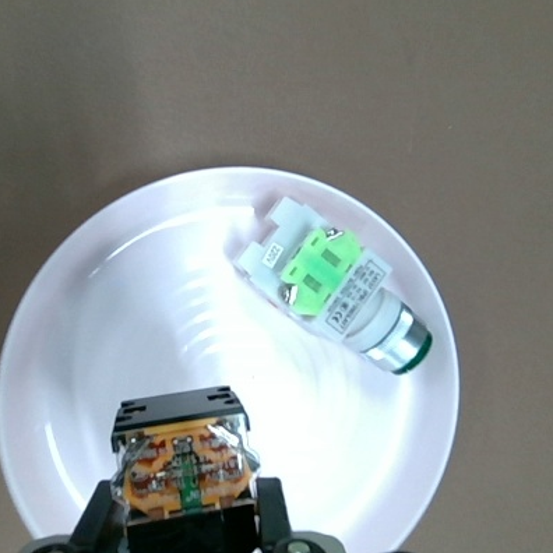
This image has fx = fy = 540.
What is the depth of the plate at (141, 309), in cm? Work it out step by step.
Actual span ≈ 17.8 cm
Edges: (6, 339), (456, 380)
Span in the image = √((456 − 6)² + (380 − 339)²) = 452 px
Distance from the camera = focal length × actual span / span in the image = 540 × 17.8 / 452 = 21.3 cm
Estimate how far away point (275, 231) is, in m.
0.203
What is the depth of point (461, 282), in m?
0.241
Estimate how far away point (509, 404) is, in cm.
25.2
